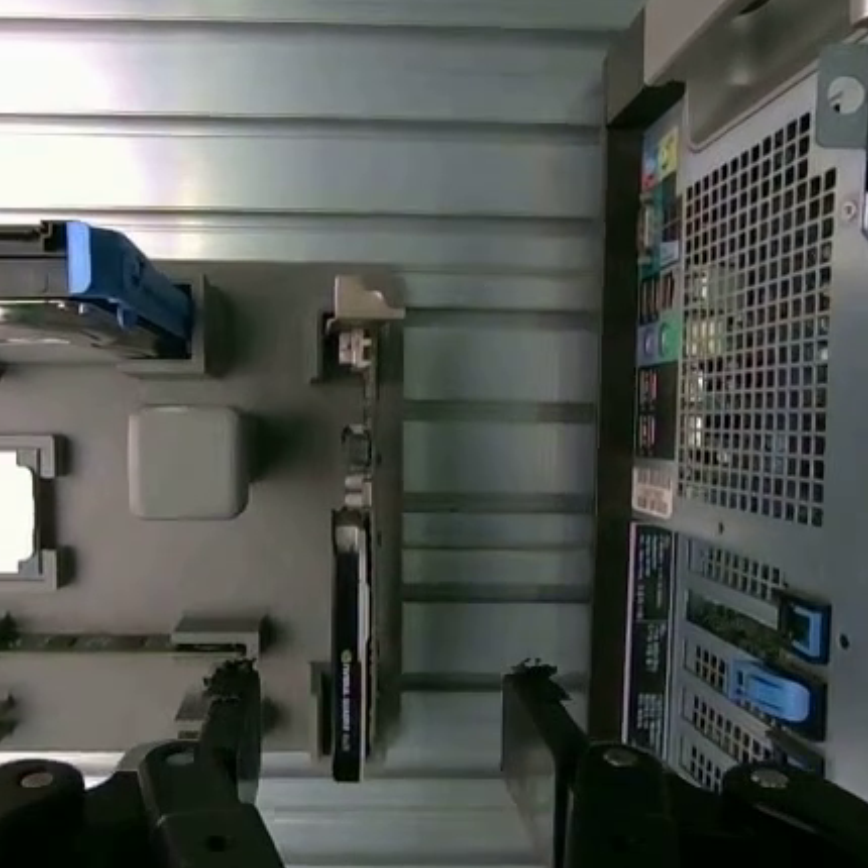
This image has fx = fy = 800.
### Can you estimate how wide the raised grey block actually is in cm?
3.0

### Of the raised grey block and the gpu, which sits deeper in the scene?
gpu

